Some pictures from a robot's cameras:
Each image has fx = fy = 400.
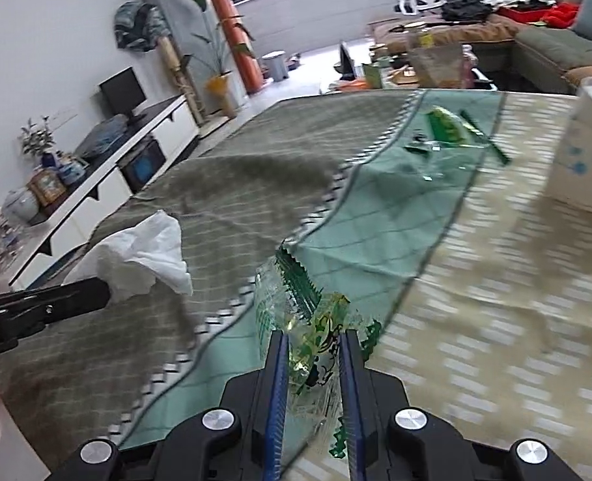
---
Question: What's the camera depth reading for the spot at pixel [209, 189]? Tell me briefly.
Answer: The spot at pixel [209, 189] sits about 0.35m away.

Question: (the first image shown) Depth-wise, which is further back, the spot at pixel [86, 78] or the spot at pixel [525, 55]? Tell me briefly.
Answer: The more distant is the spot at pixel [86, 78].

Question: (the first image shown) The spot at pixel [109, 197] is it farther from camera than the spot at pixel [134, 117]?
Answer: no

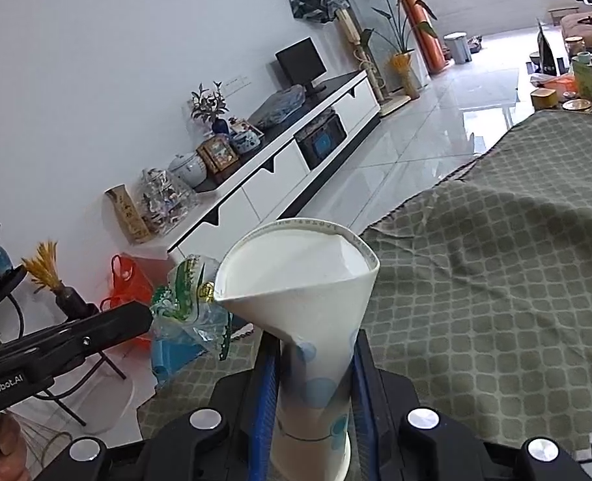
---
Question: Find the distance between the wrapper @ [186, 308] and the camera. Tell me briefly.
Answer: About 0.23m.

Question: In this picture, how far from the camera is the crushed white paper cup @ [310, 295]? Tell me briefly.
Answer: Its depth is about 0.10m.

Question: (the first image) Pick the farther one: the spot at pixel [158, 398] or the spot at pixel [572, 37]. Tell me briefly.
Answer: The spot at pixel [572, 37] is more distant.

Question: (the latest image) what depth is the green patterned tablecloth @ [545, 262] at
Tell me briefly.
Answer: I'd say 0.19m.

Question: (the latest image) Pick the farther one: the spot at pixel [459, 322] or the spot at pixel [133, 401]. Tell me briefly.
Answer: The spot at pixel [133, 401] is the more distant one.

